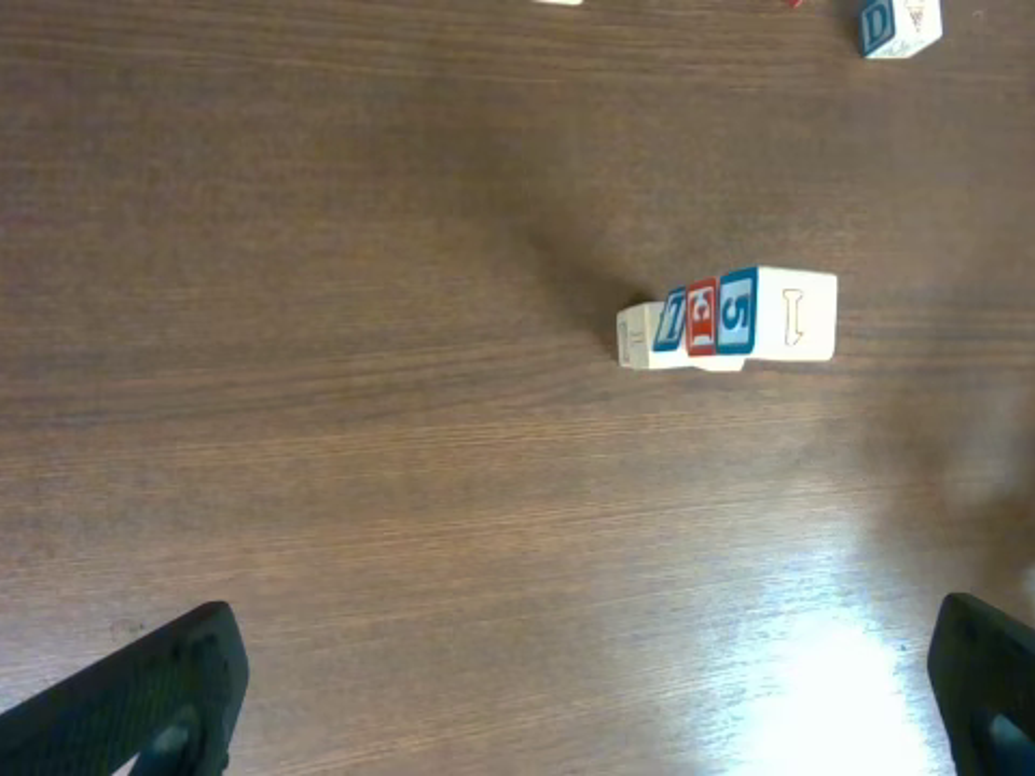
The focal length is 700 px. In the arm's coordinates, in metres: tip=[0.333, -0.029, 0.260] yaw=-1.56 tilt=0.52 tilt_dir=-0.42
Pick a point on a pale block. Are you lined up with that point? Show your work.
Pale block: pixel (900, 39)
Where the gripper would land: (466, 460)
Gap right in the picture ≈ 0.234 m
Gap up in the picture ≈ 0.232 m
Picture right, in the arm's axes = (cos(yaw), sin(yaw)) = (cos(-1.56), sin(-1.56)) = (0.011, -1.000)
Picture up, in the arm's axes = (-sin(yaw), cos(yaw)) = (1.000, 0.011)
Move = gap right × picture right + gap up × picture up = 0.234 × (0.011, -1.000) + 0.232 × (1.000, 0.011) = (0.235, -0.231) m
New position = tip + move = (0.333, -0.029) + (0.235, -0.231) = (0.568, -0.260) m
Length of the move = √(0.235² + (-0.231)²) = 0.330 m
Lined up (within 0.02 m)? 0.330 ≥ 0.02, so no
